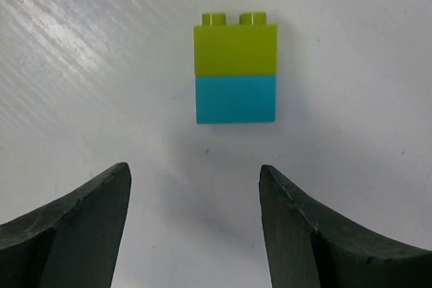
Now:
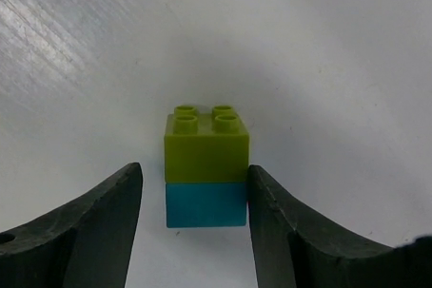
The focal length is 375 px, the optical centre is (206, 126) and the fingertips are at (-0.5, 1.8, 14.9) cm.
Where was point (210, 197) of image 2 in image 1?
[239, 89]
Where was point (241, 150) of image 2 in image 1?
[269, 42]
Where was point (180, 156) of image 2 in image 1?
[209, 48]
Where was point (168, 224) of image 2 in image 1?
[198, 120]
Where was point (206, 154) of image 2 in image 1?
[235, 46]
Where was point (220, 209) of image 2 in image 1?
[250, 103]
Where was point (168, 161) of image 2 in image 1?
[198, 54]
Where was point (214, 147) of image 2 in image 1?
[242, 39]
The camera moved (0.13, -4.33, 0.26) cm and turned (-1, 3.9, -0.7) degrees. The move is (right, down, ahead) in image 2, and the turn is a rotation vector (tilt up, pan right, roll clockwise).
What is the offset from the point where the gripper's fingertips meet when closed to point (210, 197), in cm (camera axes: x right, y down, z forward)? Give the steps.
Match in image 1: (239, 89)
Lens distortion: small
Without the rotation = (239, 89) rotated by (1, -3.9, 0.7) degrees = (214, 83)
Parallax in y = 83 - 197 = -114 px
Pixels from centre = 83 - 126 = -43 px
Depth = (focal length * move down - pixels from centre * move ahead) / parallax = (375 * (-4.33) - (-43) * 0.26) / (-114) = (-1623.75 - (-11.18)) / (-114) = -1612.57 / (-114) = 14.1 cm
Right of the camera = (x - centre x) * depth / focal length = (210 - 206) * 14.1 / 375 = 0.2 cm
Down from the camera = (y - centre y) * depth / focal length = (197 - 126) * 14.1 / 375 = 2.7 cm
From the fingertips = (right, down, depth) - fingertips = (0.2, 2.7, 14.1) - (-0.5, 1.8, 14.9) = (0.7, 0.9, -0.8) cm
Between the fingers? yes
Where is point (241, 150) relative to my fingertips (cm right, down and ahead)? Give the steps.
Match in image 1: (269, 42)
Lens distortion: small
Without the rotation = (269, 42) rotated by (1, -3.9, 0.7) degrees = (244, 37)
Parallax in y = 37 - 150 = -113 px
Pixels from centre = 37 - 126 = -89 px
Depth = (focal length * move down - pixels from centre * move ahead) / parallax = (375 * (-4.33) - (-89) * 0.26) / (-113) = (-1623.75 - (-23.14)) / (-113) = -1600.61 / (-113) = 14.2 cm
Right of the camera = (x - centre x) * depth / focal length = (241 - 206) * 14.2 / 375 = 1.3 cm
Down from the camera = (y - centre y) * depth / focal length = (150 - 126) * 14.2 / 375 = 0.9 cm
From the fingertips = (right, down, depth) - fingertips = (1.3, 0.9, 14.2) - (-0.5, 1.8, 14.9) = (1.8, -0.9, -0.7) cm
Between the fingers? maybe
